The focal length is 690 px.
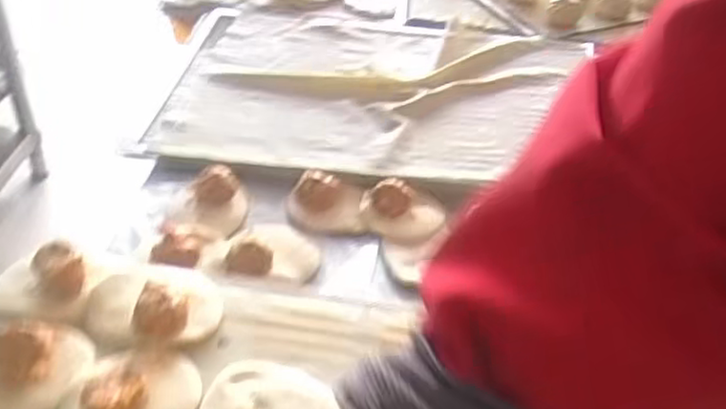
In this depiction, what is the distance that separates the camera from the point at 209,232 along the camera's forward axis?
2.305 ft

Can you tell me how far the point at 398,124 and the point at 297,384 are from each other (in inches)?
16.93

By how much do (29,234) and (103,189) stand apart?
0.268 meters

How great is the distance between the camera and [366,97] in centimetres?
91.4

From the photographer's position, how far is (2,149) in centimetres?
188.4

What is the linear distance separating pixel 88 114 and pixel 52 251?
1.621 meters

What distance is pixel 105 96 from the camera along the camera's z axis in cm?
217.6

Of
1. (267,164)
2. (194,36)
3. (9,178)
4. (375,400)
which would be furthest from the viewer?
(9,178)

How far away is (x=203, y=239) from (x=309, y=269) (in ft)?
0.362

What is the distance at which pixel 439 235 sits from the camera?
0.734 m

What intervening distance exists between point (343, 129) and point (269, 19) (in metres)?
0.340

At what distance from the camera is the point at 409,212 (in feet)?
2.439

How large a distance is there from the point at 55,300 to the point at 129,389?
0.136m

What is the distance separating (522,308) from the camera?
206mm

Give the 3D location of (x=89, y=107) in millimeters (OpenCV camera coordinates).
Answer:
(-814, -288, 2059)

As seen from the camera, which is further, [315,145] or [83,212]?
[83,212]

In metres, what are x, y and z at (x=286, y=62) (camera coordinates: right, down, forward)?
(-0.110, -0.203, 0.988)

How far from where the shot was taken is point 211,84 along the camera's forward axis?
92.4 centimetres

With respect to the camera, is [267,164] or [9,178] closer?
[267,164]

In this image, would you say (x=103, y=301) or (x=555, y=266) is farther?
(x=103, y=301)

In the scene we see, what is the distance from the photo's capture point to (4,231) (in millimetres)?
1800

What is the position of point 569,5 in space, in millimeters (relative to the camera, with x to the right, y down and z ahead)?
(330, -318, 1104)

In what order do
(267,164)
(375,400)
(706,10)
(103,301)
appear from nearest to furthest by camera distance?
1. (706,10)
2. (375,400)
3. (103,301)
4. (267,164)
